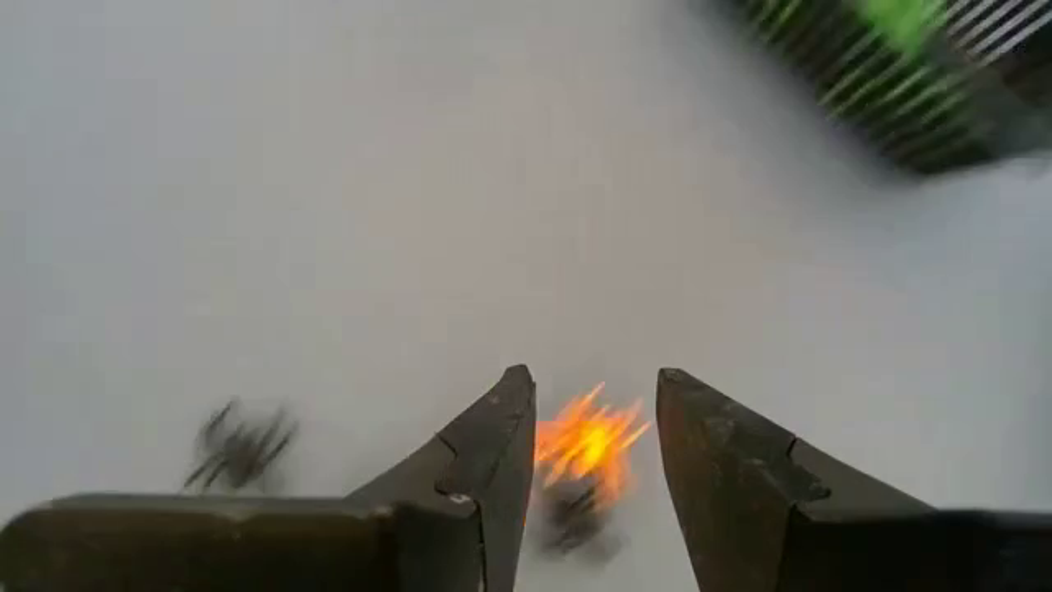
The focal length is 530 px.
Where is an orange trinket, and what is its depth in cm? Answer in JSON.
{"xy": [585, 448], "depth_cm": 18.1}
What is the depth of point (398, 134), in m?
0.192
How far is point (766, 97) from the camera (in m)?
0.223
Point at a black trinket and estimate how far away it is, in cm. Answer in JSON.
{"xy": [242, 444], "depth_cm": 16.3}
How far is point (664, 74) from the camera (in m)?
0.217
